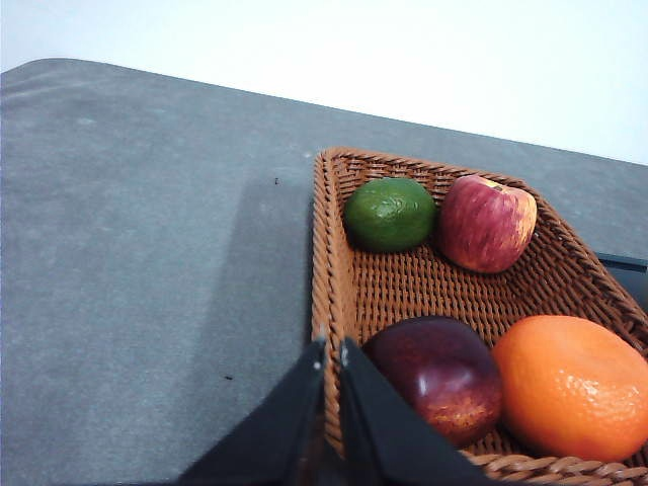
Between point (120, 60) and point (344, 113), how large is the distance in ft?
1.079

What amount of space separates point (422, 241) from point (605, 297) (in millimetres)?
131

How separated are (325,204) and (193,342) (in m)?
0.120

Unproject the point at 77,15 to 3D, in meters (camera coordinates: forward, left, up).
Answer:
(0.625, 0.352, 0.308)

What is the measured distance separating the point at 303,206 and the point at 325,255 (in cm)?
18.1

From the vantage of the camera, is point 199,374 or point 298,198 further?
point 298,198

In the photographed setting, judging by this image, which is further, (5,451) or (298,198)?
(298,198)

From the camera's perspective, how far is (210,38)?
0.647m

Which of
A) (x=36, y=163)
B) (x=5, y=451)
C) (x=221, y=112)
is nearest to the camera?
(x=5, y=451)

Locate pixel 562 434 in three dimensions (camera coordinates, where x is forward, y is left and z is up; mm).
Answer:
(206, -100, -86)

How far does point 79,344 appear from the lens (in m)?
0.253

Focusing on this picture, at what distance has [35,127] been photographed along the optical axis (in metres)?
0.458

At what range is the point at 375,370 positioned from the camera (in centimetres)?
10.7

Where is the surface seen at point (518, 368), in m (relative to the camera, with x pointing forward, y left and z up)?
(0.222, -0.087, -0.060)

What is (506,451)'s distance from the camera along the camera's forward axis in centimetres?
23.4

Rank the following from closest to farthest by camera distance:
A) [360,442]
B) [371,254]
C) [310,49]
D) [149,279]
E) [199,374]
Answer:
[360,442]
[199,374]
[149,279]
[371,254]
[310,49]

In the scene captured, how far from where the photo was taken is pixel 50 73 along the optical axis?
0.598 metres

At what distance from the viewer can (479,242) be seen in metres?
0.338

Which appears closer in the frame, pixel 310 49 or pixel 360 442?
pixel 360 442

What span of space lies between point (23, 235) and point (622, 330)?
390mm

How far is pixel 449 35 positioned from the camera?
0.652m

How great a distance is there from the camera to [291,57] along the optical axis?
26.08 inches

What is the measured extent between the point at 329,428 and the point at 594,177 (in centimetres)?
65.5
